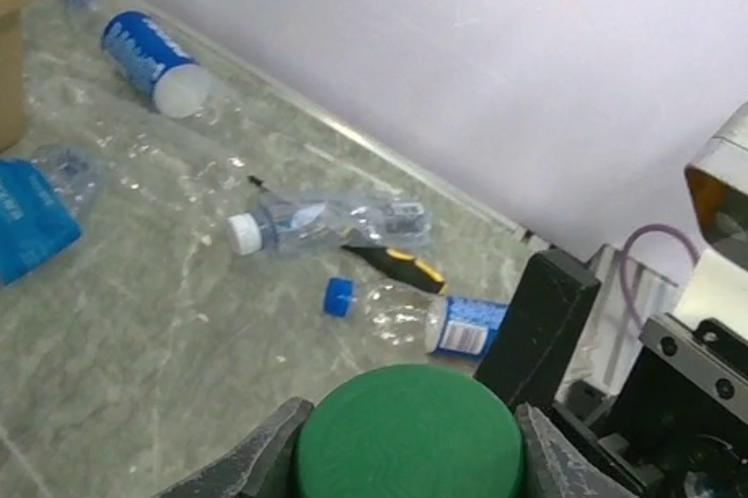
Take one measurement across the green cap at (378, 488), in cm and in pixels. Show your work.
Actual span ≈ 3.5 cm
Edges: (299, 488), (520, 488)
Apparent span = 520 - 299 = 221 px
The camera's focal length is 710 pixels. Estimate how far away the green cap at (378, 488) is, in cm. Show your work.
Distance = focal length * actual span / apparent span = 710 * 3.5 / 221 = 11.2 cm
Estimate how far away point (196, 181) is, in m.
0.598
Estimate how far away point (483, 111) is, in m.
0.693
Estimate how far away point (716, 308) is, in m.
0.194
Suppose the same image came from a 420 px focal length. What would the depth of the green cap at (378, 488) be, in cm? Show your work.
Distance = focal length * actual span / apparent span = 420 * 3.5 / 221 = 6.7 cm
